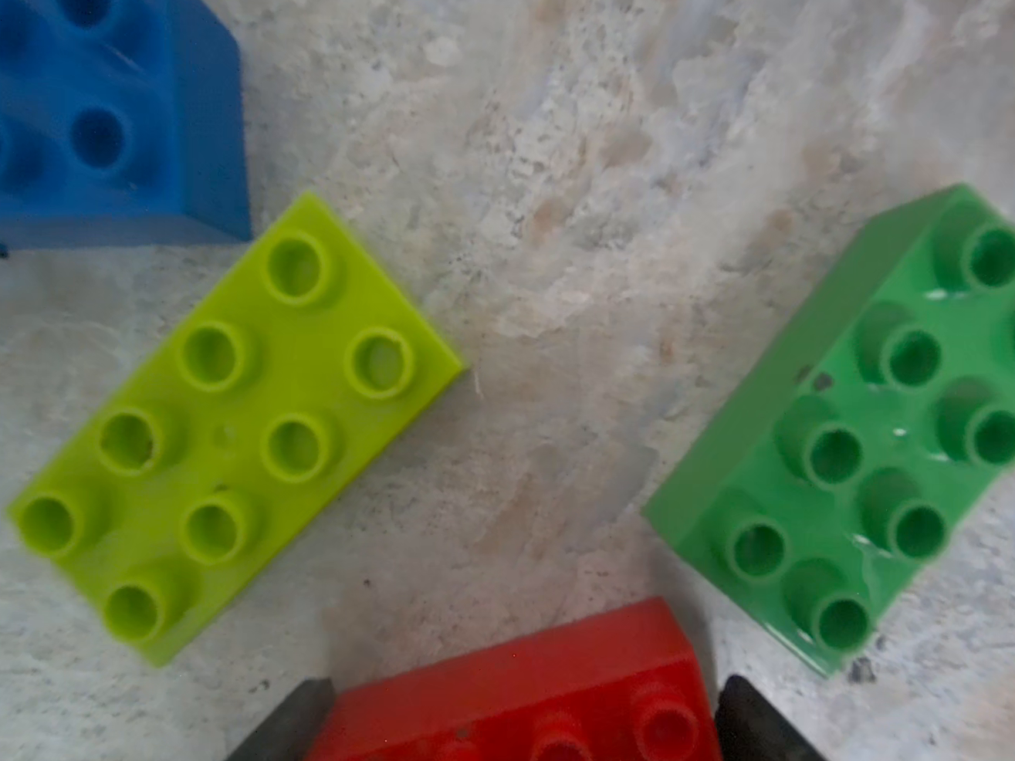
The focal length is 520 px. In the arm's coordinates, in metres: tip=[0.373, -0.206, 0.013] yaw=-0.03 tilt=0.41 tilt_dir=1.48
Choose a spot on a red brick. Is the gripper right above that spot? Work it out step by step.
Red brick: pixel (526, 726)
Spot straight below the gripper: (523, 694)
Offset right in the image ~ 0.000 m
Offset up in the image ~ 0.008 m, ignoring height (the point only appears below the landing spot because of the viewpoint)
Image right, in the arm's axes = (cos(yaw), sin(yaw)) = (cos(-0.03), sin(-0.03)) = (1.000, -0.030)
Image up, in the arm's axes = (-sin(yaw), cos(yaw)) = (0.030, 1.000)
Move = offset right * image right + offset up * image up = 0.000 * (1.000, -0.030) + 0.008 * (0.030, 1.000) = (0.000, 0.008) m
Goal = tip + move = (0.373, -0.206) + (0.000, 0.008) = (0.373, -0.198) m
Distance to move = sqrt(0.000**2 + 0.008**2) = 0.008 m
Lined up (within 0.02 m)? 0.008 < 0.02, so yes
